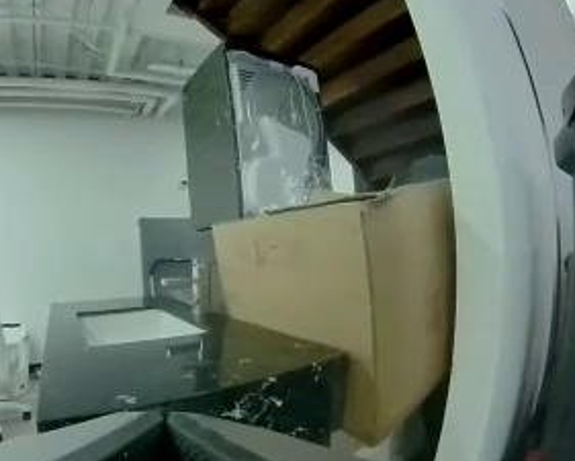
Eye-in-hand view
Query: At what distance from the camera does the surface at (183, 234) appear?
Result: 291.6 centimeters
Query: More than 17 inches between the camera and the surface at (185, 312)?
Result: yes
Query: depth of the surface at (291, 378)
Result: 46.6 centimeters
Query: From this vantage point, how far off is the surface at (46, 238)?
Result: 217.4 centimeters
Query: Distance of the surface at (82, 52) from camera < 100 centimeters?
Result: no
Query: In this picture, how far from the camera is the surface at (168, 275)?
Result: 274.3 centimeters
